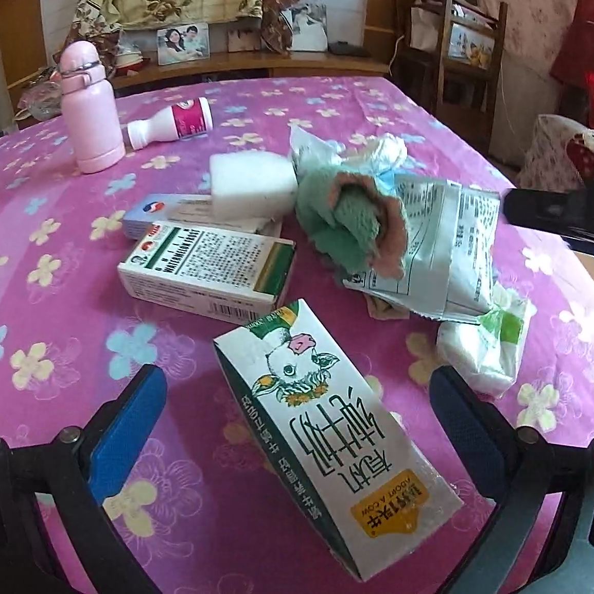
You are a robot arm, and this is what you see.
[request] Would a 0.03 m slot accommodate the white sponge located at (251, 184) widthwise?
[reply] No
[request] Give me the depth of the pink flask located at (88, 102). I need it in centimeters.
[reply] 25.7
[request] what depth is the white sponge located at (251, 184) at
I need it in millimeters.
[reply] 196
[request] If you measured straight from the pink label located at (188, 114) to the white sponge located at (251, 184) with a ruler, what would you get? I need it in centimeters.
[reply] 22.8
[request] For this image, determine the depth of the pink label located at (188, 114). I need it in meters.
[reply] 0.339
